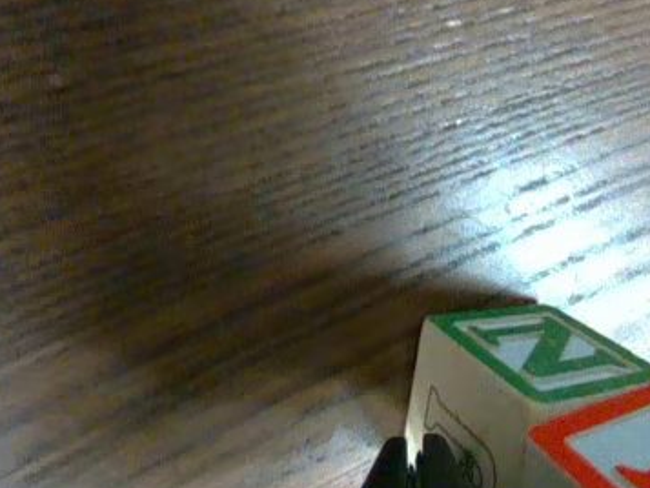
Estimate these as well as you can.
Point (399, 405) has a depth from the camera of 10.7cm.
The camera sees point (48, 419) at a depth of 8.4cm.
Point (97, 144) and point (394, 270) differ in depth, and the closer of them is point (97, 144).
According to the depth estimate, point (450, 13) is 8.9cm from the camera.
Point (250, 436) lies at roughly 9.7cm from the camera.
